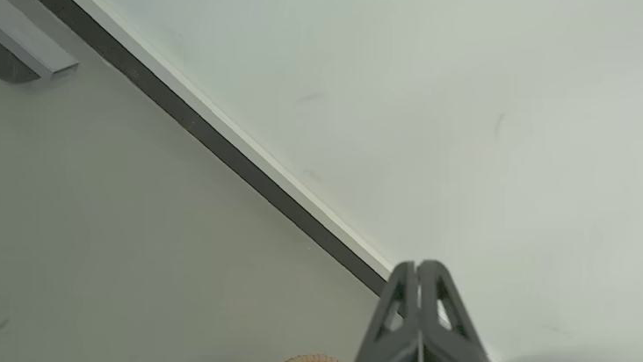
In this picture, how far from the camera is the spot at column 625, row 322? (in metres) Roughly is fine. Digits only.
0.61
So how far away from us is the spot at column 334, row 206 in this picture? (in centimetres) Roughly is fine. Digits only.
72
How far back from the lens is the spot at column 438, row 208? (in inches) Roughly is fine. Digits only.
26
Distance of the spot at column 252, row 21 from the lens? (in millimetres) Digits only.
625
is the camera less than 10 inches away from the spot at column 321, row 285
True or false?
False
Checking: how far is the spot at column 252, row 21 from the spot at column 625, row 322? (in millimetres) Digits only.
742
